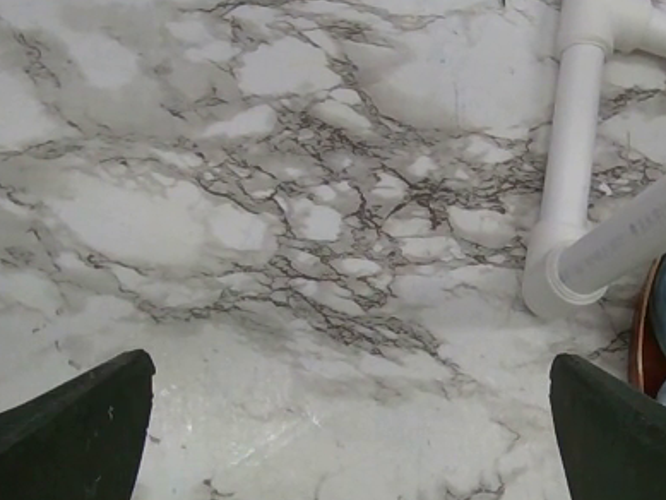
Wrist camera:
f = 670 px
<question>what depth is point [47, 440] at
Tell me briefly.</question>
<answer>The depth is 0.104 m.</answer>
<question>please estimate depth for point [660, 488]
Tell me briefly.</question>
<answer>Looks like 0.087 m.</answer>
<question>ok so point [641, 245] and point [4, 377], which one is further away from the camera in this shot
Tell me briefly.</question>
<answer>Point [4, 377] is further.</answer>
